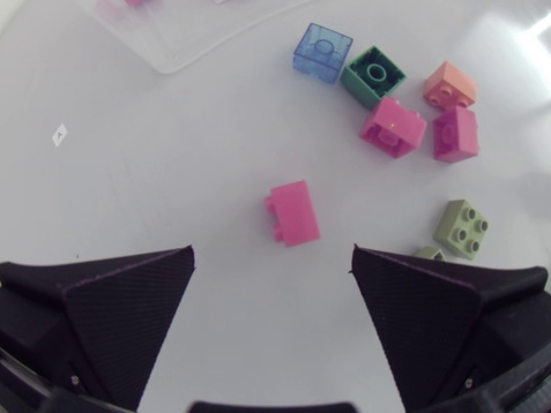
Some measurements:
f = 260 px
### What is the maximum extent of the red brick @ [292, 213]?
about 31 millimeters

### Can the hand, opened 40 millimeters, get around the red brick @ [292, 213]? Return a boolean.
true

